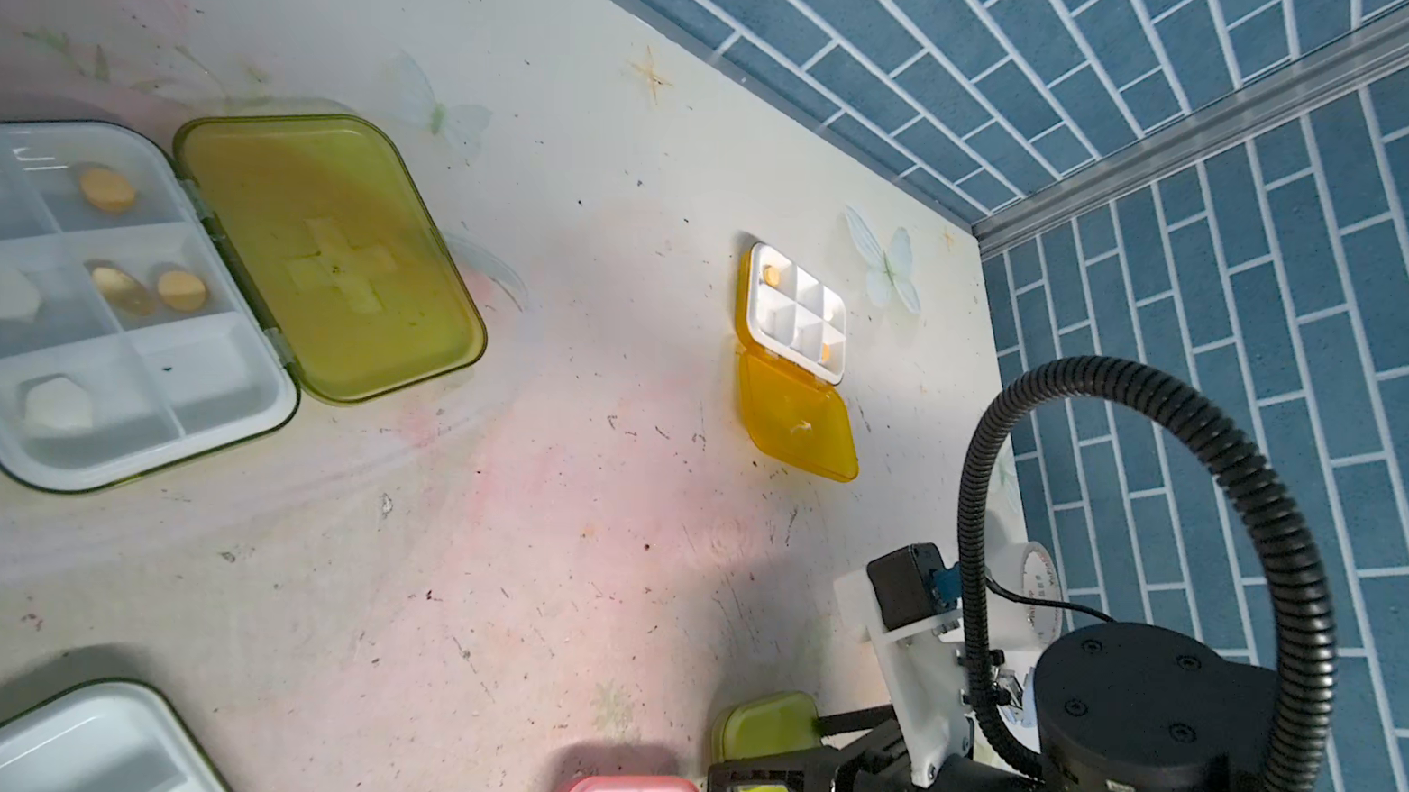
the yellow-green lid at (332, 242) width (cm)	7.2
